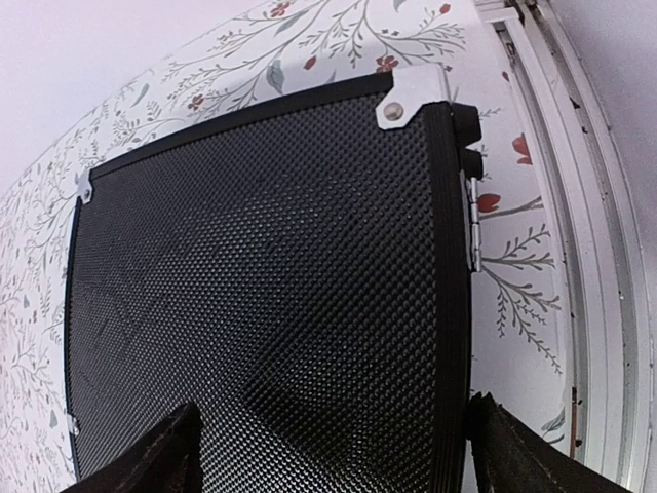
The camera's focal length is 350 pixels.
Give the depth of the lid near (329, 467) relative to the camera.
About 6.4 cm
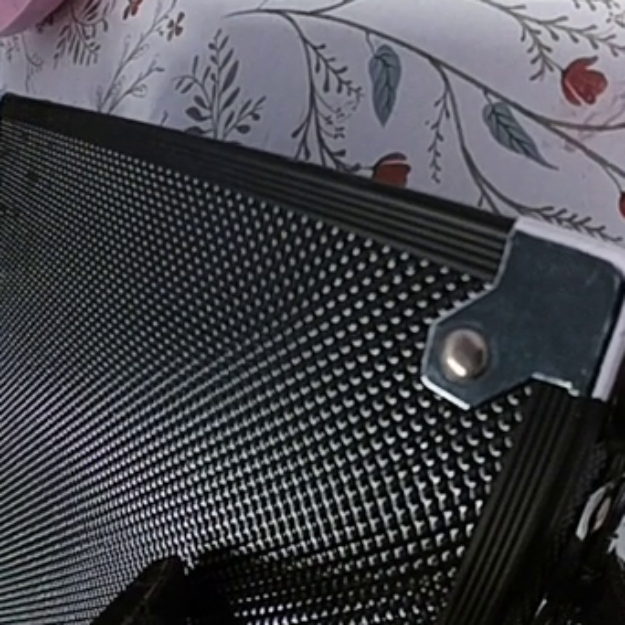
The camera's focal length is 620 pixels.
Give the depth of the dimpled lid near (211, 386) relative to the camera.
About 9.2 cm
